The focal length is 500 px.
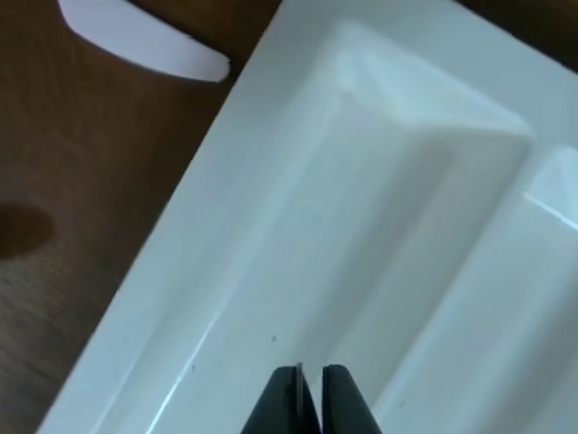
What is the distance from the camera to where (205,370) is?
0.215 metres

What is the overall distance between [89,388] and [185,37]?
13.9 centimetres

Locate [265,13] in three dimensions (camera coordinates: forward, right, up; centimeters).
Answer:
(20.7, -1.0, 8.4)

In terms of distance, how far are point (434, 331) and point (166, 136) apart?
0.138 m

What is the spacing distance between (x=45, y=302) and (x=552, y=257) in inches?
8.46

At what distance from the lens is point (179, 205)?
0.163m

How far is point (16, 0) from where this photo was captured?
0.218 metres

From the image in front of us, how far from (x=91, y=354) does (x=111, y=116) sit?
0.101 m

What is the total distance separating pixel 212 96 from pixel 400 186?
8.6 cm

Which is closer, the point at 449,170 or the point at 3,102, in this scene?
the point at 449,170

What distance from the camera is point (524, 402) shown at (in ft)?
0.651

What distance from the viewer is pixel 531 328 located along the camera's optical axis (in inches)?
7.80

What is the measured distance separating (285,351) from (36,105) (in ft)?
0.490

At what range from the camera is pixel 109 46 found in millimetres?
214

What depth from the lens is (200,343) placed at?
0.706 feet

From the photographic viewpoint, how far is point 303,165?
0.207 meters

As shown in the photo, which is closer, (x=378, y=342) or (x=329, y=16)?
(x=329, y=16)

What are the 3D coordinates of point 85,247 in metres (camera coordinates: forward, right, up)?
(0.219, -0.087, -0.013)

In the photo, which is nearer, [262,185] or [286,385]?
[286,385]

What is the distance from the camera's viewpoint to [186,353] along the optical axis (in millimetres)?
216

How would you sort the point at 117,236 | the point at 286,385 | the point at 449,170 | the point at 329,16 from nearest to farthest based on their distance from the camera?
the point at 286,385 < the point at 329,16 < the point at 449,170 < the point at 117,236

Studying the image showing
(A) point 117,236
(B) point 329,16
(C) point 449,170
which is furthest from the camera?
(A) point 117,236

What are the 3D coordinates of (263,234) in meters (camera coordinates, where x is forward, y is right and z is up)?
(0.210, -0.010, -0.007)
